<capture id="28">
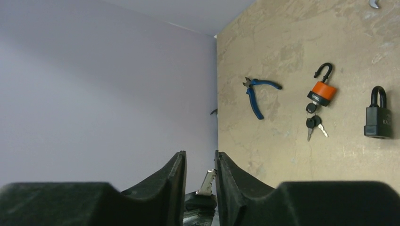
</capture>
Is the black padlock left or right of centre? Right.
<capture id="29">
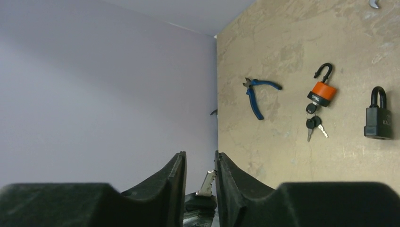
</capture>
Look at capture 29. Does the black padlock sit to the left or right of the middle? Right.
